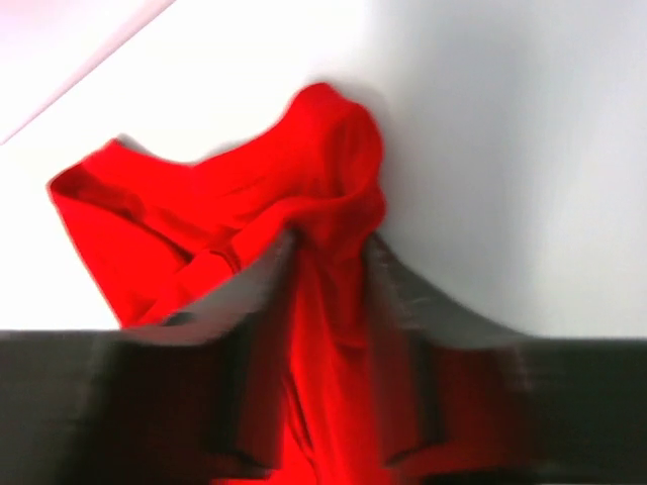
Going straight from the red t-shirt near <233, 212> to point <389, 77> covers 8.5 cm.
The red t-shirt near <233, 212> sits 17.3 cm from the camera.
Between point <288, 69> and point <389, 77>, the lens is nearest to point <389, 77>.
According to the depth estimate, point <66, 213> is 22.1 cm from the camera.
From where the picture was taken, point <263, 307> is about 10.2 cm away.
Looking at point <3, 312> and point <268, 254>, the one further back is point <3, 312>.
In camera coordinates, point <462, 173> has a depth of 12.8 cm.
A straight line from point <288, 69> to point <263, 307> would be 10.3 cm long.
